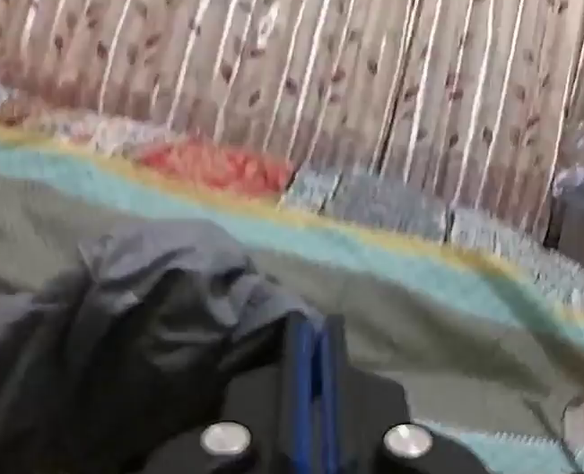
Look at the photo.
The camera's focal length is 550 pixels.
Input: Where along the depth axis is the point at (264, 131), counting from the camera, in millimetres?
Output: ~1395 mm
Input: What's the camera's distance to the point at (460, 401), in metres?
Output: ~0.710 m
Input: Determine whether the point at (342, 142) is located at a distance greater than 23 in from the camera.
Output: yes
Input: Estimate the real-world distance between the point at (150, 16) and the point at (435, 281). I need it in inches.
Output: ~40.1 in
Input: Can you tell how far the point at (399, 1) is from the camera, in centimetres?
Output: ~131.8 cm
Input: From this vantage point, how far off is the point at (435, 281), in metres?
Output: ~0.751 m
